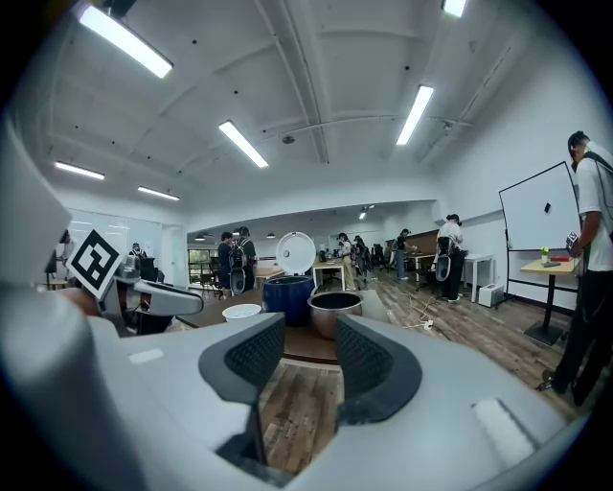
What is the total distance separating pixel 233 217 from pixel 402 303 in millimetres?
4820

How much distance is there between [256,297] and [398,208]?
562.7 centimetres

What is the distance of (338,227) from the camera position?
5.694 meters

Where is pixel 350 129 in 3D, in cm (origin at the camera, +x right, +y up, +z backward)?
(84.2, 226.3, -239.4)

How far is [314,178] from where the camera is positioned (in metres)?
3.537

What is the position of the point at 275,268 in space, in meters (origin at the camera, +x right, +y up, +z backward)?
(-0.743, -0.586, -3.242)

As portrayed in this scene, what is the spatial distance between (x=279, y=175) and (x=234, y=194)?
5.197ft

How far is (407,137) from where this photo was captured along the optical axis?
5.761ft

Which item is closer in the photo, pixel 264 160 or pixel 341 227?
pixel 264 160

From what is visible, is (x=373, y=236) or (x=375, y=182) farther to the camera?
(x=373, y=236)

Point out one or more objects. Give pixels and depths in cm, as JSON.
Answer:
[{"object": "cooker", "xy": [288, 296], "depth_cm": 62.7}]

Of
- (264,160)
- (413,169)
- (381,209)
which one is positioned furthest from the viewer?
(381,209)

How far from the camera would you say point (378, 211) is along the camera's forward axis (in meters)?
5.346

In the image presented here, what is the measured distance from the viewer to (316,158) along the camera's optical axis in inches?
137.72

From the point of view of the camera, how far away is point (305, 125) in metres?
2.394

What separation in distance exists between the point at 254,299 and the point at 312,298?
0.676 metres

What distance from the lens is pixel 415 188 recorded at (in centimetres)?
290.0

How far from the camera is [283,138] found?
191.4 cm
